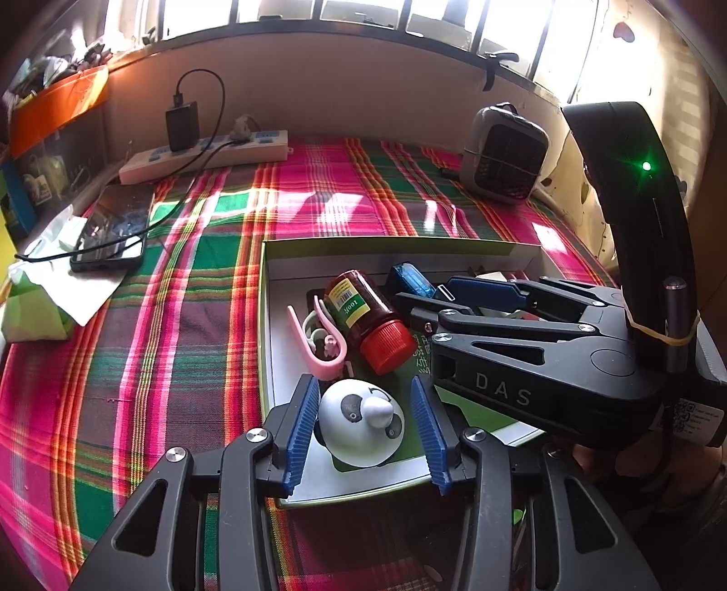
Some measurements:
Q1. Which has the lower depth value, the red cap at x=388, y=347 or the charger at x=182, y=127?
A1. Pretty sure it's the red cap.

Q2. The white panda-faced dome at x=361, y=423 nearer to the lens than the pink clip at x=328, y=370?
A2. yes

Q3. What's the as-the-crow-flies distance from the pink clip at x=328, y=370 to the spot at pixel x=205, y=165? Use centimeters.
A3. roughly 32.0 centimeters

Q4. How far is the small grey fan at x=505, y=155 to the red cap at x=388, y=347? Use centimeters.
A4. Roughly 31.9 centimeters.

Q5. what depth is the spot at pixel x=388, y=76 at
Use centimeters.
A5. 34.3 centimeters or so.

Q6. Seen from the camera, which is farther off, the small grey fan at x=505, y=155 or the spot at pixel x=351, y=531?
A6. I think the small grey fan at x=505, y=155.

